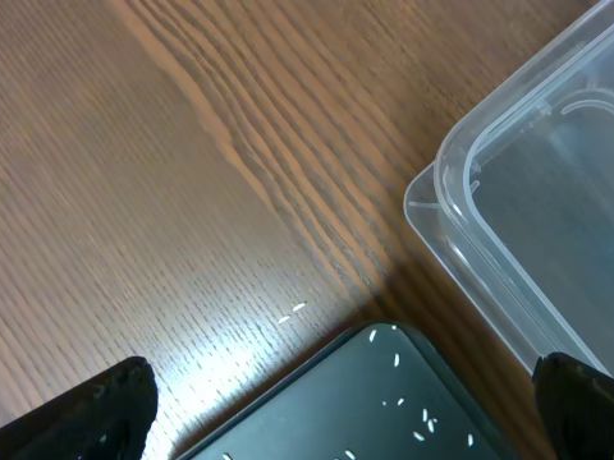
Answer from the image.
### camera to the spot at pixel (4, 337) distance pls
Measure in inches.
10.1

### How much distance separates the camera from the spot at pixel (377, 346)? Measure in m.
0.216

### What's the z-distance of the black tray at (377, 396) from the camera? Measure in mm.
215

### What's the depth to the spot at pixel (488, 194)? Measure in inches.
8.4

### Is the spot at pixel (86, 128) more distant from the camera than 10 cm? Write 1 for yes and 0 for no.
1

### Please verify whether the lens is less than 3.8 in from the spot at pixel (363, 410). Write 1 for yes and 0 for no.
0

